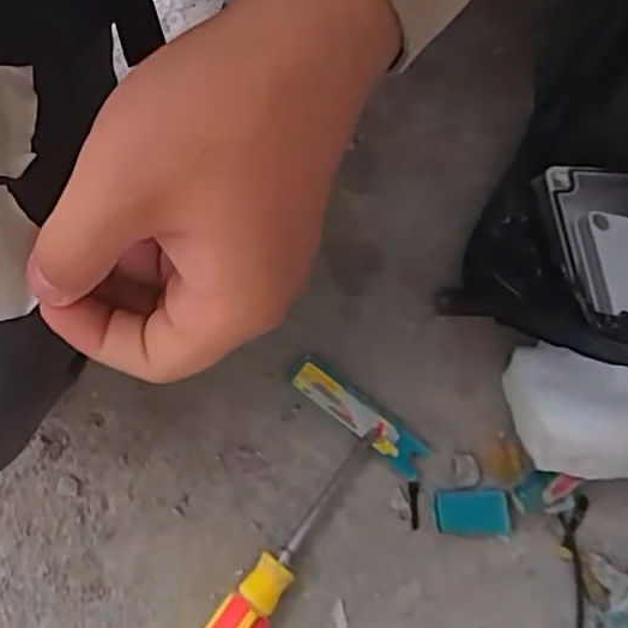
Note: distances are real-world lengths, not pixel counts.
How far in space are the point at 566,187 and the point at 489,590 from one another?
0.243m

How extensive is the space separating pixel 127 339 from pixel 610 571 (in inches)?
13.39

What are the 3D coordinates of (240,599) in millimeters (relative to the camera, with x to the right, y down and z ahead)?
(-45, 152, 406)

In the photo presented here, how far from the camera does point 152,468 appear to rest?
43.0 centimetres

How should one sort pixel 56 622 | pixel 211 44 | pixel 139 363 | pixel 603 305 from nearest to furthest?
pixel 211 44, pixel 139 363, pixel 56 622, pixel 603 305

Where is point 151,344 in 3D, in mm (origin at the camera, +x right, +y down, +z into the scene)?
(-55, 10, 230)

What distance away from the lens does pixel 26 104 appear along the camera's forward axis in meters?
0.244

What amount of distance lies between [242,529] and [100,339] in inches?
9.10

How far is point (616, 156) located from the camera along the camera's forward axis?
0.499 metres

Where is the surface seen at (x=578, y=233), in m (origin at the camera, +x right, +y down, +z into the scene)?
(0.151, -0.052, 0.463)

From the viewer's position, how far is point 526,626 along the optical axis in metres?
0.454

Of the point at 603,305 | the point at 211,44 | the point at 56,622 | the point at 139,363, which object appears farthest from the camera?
the point at 603,305

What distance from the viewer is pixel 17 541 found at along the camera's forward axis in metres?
0.403

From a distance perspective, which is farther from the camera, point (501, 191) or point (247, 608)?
point (501, 191)

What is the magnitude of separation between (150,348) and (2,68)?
0.397 feet

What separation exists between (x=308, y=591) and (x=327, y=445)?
80 millimetres

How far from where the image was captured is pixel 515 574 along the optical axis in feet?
1.516

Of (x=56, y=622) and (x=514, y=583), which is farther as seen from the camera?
(x=514, y=583)

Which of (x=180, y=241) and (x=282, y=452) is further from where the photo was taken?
(x=282, y=452)

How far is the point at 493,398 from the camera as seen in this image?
478 mm

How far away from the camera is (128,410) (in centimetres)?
43.4

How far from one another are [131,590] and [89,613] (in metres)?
0.026

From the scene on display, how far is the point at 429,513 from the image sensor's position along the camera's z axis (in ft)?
1.512
